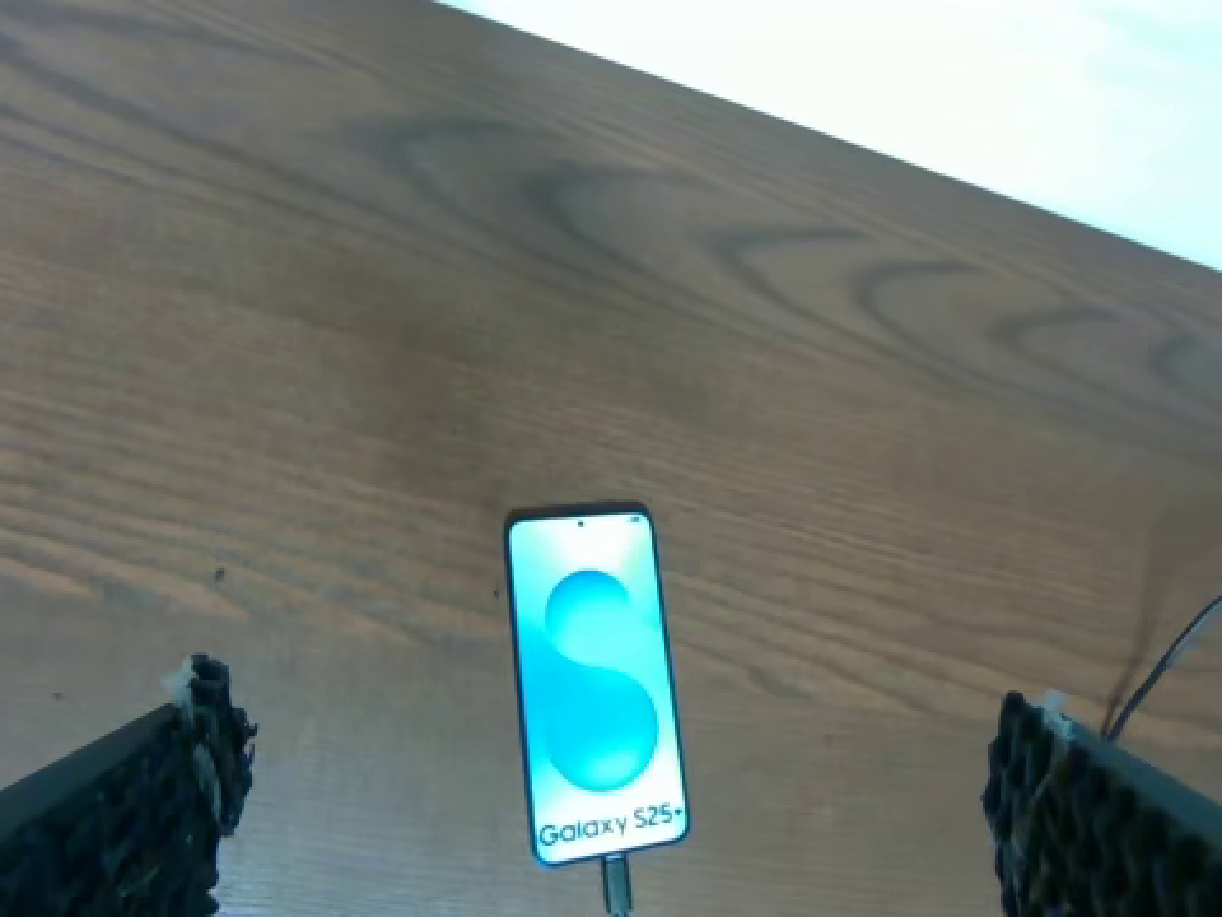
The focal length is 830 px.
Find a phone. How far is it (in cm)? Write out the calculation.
Location: (604, 765)
Edges: (581, 507), (611, 853)
Size in pixels = √((611 - 581)² + (853 - 507)²) = 347 px
Actual size ≈ 16.0 cm
Depth = focal length × actual size / size in pixels = 830 × 16.0 / 347 = 38.3 cm
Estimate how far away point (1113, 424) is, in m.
0.547
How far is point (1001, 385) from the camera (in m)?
0.525
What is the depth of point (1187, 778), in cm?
49.2
